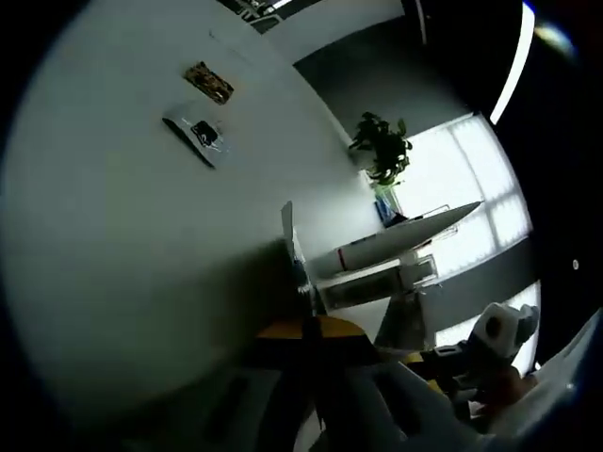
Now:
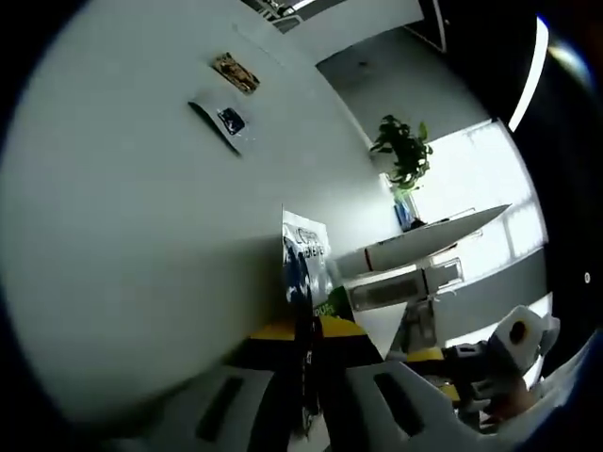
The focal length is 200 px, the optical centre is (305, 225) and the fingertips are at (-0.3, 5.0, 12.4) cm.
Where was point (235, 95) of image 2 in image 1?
[208, 107]
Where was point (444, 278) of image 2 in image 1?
[418, 275]
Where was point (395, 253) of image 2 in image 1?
[367, 253]
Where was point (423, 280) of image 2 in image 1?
[397, 277]
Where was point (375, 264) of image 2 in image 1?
[348, 263]
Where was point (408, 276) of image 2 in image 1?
[383, 274]
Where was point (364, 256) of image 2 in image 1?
[337, 256]
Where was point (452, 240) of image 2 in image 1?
[425, 237]
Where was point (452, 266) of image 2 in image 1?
[426, 262]
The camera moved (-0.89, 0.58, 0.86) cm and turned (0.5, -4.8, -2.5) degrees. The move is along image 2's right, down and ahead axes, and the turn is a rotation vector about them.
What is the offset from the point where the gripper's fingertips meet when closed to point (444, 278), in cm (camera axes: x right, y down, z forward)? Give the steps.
Match in image 1: (418, 275)
Lens distortion: too large to triangulate
Estimated depth ≈ 15.3 cm
Right of the camera ≈ 13.4 cm
Down from the camera ≈ 5.0 cm
From the fingertips = (right, down, depth) − fingertips = (13.4, 5.0, 15.3) − (-0.3, 5.0, 12.4) = (13.7, 0.0, 2.9) cm
If I closed now, would that point be between the fingertips? no
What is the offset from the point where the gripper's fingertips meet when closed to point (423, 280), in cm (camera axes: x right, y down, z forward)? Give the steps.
Match in image 1: (397, 277)
Lens distortion: too large to triangulate
Estimated depth ≈ 16.2 cm
Right of the camera ≈ 11.3 cm
Down from the camera ≈ 5.2 cm
From the fingertips = (right, down, depth) − fingertips = (11.3, 5.2, 16.2) − (-0.3, 5.0, 12.4) = (11.6, 0.2, 3.8) cm
If I closed now, would that point be between the fingertips? no
